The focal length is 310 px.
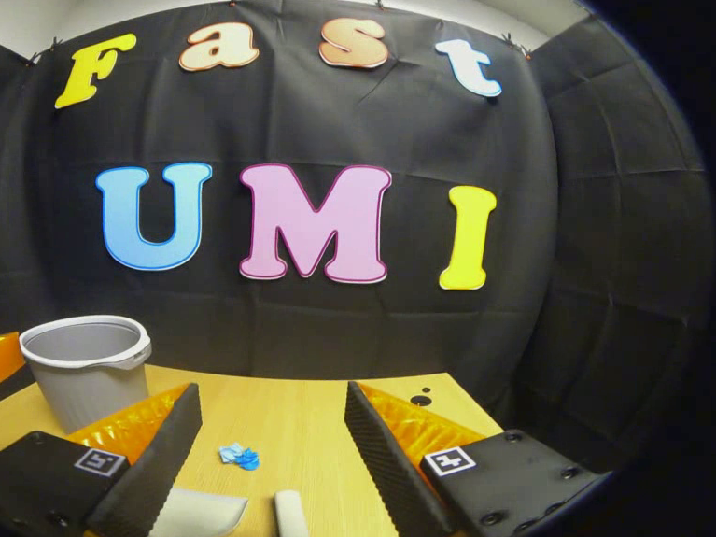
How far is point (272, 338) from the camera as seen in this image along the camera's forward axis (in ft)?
2.255

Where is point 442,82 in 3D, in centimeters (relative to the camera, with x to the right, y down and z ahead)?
(27.9, -55.1, 65.1)

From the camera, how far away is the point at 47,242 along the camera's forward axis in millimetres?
494

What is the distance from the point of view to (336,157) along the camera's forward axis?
24.91 inches

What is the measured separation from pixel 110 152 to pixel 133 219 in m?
0.225

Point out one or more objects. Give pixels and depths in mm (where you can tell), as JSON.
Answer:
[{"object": "white broom handle", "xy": [293, 525]}, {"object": "trash", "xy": [239, 456], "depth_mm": 375}, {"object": "bin", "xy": [86, 366], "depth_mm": 228}, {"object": "dustpan", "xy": [204, 515]}, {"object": "desktop", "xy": [301, 427], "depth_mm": 514}]

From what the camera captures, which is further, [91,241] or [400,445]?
[91,241]

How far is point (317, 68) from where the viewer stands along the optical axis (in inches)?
22.91

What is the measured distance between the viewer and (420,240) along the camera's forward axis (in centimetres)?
71.3

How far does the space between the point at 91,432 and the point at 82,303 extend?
82.0 centimetres

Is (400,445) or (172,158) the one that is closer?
(400,445)

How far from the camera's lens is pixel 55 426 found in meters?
0.255

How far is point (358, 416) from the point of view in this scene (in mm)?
128

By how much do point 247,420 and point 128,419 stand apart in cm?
52.1

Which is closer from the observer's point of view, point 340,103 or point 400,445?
point 400,445

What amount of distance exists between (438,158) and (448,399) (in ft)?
2.167

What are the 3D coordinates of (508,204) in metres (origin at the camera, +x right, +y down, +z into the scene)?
(0.437, -0.188, 0.751)

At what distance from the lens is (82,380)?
0.752 feet
